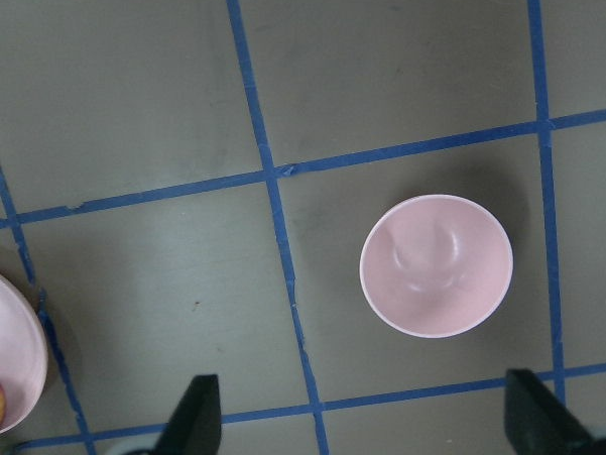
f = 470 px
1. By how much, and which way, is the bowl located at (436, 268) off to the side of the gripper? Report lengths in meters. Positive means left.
-0.084
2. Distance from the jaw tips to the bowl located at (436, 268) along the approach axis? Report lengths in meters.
0.255
